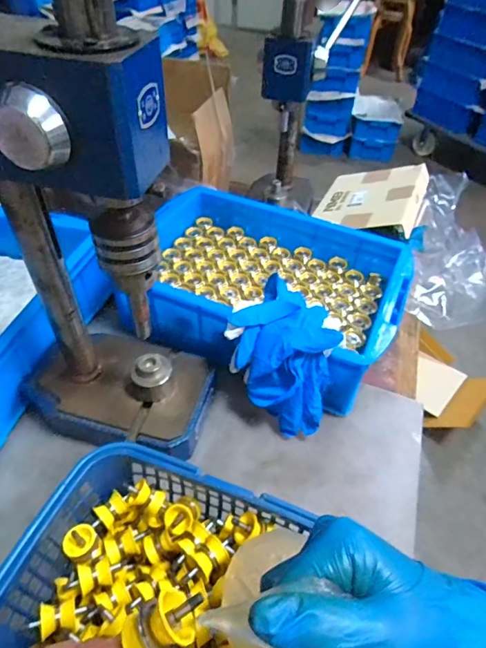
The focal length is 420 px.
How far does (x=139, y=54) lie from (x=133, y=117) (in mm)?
31

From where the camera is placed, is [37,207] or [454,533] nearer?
[37,207]

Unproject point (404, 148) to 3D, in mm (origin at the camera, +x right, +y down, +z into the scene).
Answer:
(862, -940, 2269)

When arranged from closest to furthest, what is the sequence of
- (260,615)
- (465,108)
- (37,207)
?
(260,615)
(37,207)
(465,108)

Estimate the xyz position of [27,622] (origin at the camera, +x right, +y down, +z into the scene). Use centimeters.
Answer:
(-15.7, 21.8, 31.0)

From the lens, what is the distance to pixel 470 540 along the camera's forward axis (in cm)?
93.9

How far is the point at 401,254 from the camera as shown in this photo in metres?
0.577

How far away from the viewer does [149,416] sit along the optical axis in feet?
1.492

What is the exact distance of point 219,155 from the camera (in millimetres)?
737

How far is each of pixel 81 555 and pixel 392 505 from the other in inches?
12.01

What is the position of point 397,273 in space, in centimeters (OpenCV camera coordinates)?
(19.9, -6.5, 54.4)

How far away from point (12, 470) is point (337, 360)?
36.3 centimetres

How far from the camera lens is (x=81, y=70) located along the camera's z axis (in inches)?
8.56

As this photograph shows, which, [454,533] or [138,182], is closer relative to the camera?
[138,182]

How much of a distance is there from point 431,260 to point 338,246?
9.02 inches

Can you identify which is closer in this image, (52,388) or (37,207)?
(37,207)

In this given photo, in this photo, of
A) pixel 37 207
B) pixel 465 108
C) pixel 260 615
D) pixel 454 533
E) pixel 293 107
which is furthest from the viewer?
pixel 465 108

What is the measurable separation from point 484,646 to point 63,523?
0.967 ft

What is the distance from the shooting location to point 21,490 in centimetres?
43.8

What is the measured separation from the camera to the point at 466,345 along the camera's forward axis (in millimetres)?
1310

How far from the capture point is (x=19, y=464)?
0.454 metres

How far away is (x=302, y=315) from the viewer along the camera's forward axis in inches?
17.60

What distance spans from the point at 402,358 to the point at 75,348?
0.419m
